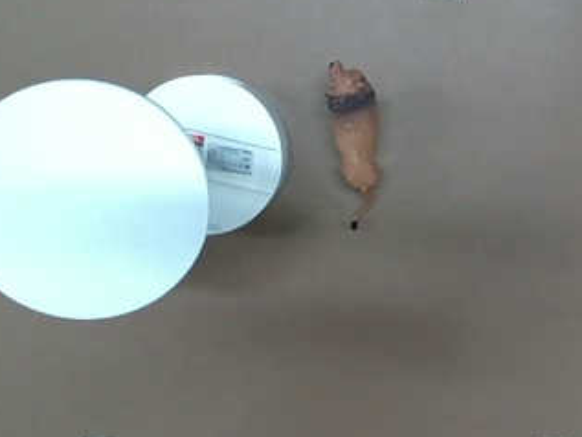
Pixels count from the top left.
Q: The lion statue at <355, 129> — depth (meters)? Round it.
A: ~0.49 m
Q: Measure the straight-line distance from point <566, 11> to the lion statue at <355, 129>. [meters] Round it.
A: ~0.19 m
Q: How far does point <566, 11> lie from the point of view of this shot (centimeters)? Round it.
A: ~51 cm
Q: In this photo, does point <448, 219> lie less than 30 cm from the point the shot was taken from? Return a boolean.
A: false
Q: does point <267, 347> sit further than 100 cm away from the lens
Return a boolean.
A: false
